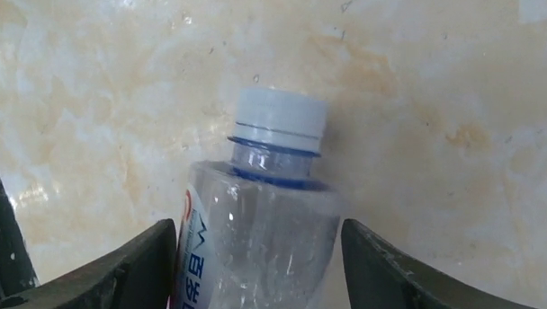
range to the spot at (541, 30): 151 millimetres
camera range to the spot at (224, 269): 115 millimetres
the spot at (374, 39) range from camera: 159 millimetres
